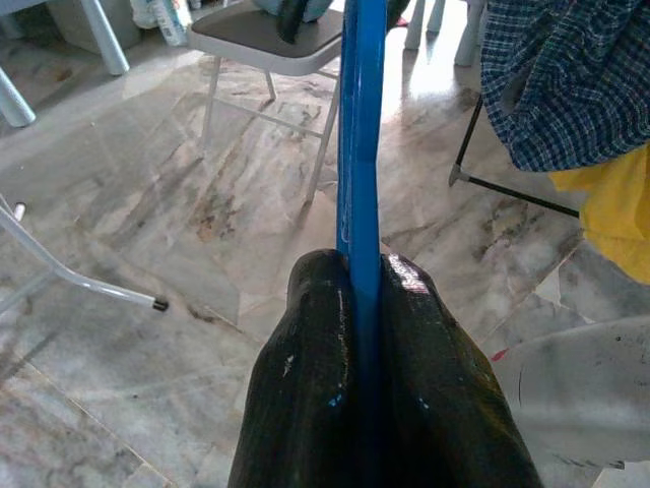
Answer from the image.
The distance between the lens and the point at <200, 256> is 102.5 centimeters.
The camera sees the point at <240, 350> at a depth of 88.1 centimeters.
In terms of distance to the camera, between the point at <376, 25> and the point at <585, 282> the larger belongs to the point at <585, 282>.
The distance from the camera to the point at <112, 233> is 106.1 centimeters.
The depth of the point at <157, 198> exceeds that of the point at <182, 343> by 25.7 centimeters.
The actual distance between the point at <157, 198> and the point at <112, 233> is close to 15.3 centimeters.
